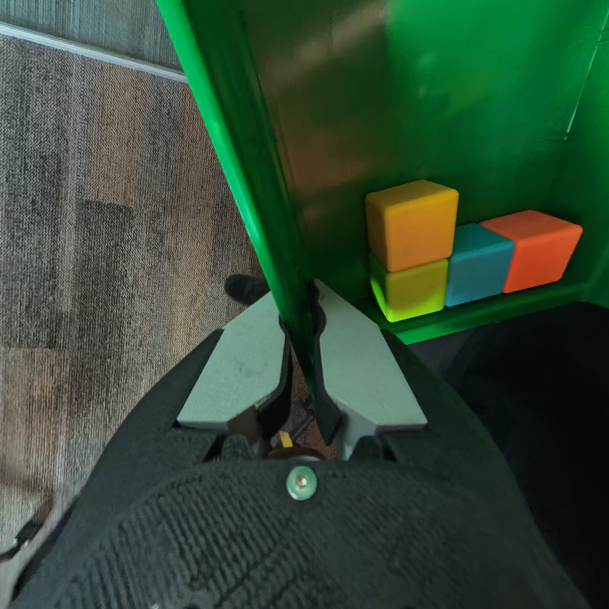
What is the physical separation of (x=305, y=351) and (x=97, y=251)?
106.3 cm

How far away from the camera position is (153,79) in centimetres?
85.9

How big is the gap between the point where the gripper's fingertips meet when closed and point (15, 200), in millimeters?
1177

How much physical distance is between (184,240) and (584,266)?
1009 millimetres

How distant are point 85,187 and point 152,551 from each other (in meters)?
1.16

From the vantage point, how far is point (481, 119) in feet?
0.51

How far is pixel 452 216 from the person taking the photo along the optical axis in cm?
14.1

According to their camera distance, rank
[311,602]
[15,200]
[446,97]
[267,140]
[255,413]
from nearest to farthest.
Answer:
[311,602] < [255,413] < [267,140] < [446,97] < [15,200]

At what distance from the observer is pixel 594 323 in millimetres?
191

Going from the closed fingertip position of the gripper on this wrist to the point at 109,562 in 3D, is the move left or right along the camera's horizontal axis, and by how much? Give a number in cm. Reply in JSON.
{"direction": "left", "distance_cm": 3.1}

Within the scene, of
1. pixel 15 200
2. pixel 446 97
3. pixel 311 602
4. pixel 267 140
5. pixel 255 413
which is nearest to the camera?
pixel 311 602

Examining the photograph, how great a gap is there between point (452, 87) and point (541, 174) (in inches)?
3.56

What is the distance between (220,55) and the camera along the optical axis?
0.241ft

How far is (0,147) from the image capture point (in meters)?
0.79

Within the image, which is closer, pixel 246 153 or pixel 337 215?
pixel 246 153

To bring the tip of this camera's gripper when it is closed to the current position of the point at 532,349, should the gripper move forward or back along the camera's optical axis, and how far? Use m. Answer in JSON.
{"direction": "forward", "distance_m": 0.066}

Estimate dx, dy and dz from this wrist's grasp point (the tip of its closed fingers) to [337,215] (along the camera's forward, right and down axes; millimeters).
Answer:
(16, 22, -44)

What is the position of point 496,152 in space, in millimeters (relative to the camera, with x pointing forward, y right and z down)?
(164, 123, -98)

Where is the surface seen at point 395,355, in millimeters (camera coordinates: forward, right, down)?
(83, 30, 17)

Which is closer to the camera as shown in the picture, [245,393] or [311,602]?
[311,602]

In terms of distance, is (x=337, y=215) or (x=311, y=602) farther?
(x=337, y=215)

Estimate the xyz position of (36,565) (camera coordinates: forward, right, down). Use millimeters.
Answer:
(370, -387, 377)

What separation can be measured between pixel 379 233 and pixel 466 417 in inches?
4.44

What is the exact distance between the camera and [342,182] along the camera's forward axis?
0.524 feet

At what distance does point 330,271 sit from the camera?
0.610ft

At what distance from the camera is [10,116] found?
790mm

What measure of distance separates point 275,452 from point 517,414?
20.5 cm
